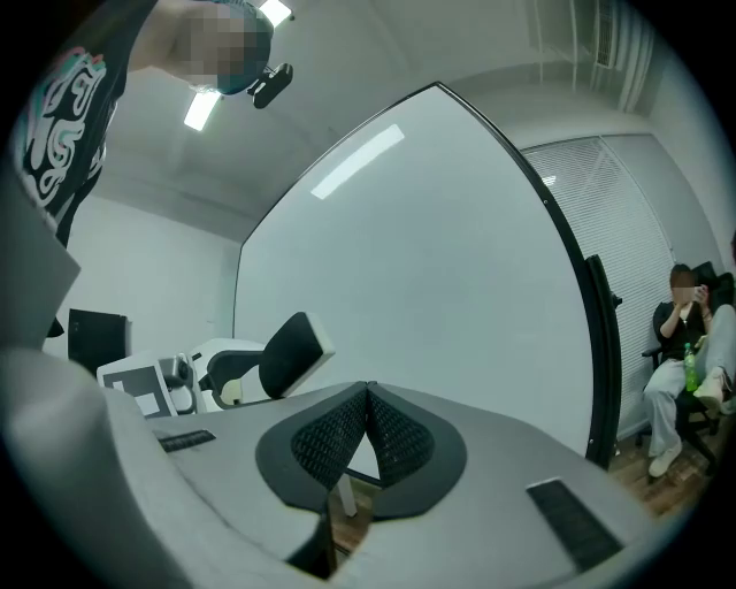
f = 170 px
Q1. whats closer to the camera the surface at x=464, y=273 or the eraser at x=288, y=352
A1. the eraser at x=288, y=352

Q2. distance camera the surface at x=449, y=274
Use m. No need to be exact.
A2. roughly 0.23 m

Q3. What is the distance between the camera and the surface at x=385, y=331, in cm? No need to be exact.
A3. roughly 27 cm

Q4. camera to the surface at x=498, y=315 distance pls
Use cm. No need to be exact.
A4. roughly 18 cm

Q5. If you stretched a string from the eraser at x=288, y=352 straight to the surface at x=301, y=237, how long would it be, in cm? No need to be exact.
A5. roughly 38 cm

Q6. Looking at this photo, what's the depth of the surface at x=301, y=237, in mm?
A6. roughly 456 mm

